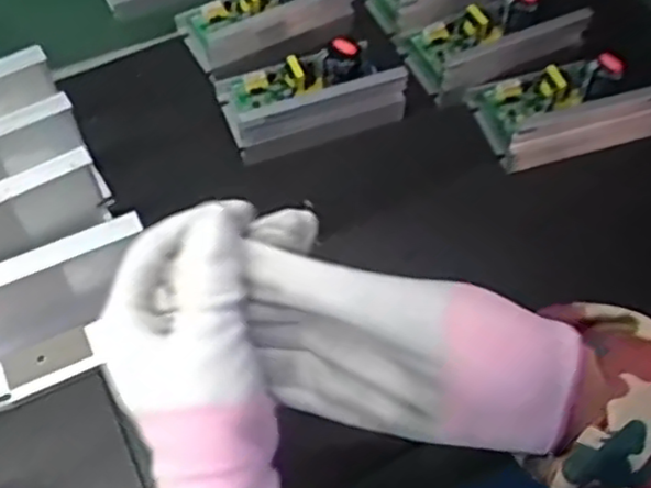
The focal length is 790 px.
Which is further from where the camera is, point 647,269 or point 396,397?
point 647,269

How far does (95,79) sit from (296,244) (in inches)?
13.56

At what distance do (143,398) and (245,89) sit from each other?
344 millimetres

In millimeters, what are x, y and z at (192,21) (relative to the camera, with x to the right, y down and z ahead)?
(-110, -185, 659)

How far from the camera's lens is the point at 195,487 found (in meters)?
0.320

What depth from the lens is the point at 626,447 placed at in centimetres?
34.3

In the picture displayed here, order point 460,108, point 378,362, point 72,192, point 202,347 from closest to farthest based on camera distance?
point 202,347, point 378,362, point 72,192, point 460,108

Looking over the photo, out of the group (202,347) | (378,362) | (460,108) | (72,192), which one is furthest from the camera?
(460,108)

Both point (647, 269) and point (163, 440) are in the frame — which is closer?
point (163, 440)

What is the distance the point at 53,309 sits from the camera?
0.525 meters

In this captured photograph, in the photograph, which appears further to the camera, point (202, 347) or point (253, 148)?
point (253, 148)

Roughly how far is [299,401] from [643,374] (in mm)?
154

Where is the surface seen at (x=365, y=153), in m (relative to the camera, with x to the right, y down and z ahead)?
(0.031, -0.071, 0.621)

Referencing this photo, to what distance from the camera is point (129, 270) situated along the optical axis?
1.093ft

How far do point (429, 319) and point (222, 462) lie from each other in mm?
102

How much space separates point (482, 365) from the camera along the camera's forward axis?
0.321 meters

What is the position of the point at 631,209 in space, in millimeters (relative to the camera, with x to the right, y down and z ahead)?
(226, -26, 586)

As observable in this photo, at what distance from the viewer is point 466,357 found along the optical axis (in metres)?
0.324

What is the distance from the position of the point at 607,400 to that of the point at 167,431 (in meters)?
0.190

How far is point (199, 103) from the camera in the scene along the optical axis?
0.616 m

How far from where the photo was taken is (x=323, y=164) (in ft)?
1.936

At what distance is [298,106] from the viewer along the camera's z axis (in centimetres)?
56.9

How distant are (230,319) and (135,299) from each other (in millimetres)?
41
